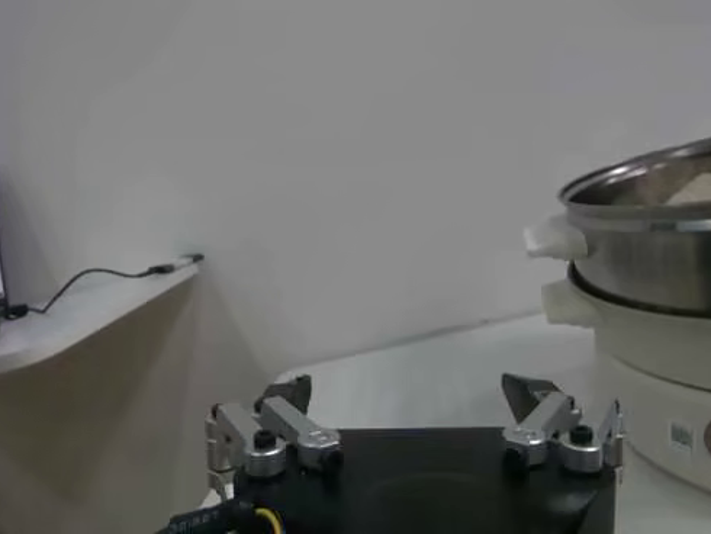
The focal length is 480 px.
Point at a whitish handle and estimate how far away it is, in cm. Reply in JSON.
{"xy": [555, 240], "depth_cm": 38.4}
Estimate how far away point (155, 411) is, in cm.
87.2
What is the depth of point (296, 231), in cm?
76.2
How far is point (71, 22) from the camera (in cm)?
71.0
